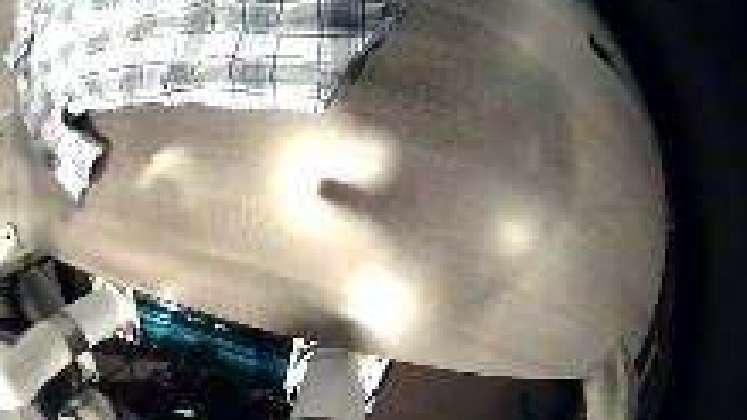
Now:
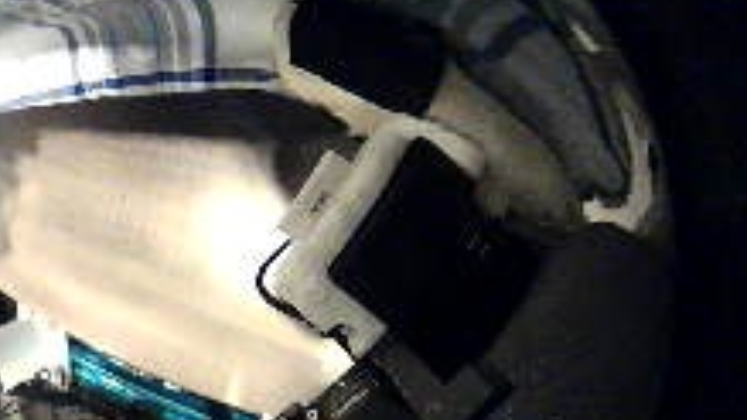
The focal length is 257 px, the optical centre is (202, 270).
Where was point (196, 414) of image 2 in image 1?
[245, 350]
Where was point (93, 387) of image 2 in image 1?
[159, 337]
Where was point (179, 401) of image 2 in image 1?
[230, 339]
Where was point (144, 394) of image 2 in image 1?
[201, 337]
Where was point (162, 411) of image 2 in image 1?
[216, 350]
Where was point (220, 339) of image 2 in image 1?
[240, 275]
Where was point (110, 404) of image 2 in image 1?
[174, 350]
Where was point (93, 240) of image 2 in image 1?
[143, 218]
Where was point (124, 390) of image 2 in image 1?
[184, 336]
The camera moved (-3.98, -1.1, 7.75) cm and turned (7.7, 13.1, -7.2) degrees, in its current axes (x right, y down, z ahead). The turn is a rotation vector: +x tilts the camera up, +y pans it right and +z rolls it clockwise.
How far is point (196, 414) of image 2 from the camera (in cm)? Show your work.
Match in image 1: (245, 350)
Lens distortion: too large to triangulate
Depth ≈ 34.4 cm
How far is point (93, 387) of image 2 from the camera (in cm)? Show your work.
Match in image 1: (159, 337)
Lens distortion: too large to triangulate
Depth ≈ 40.5 cm
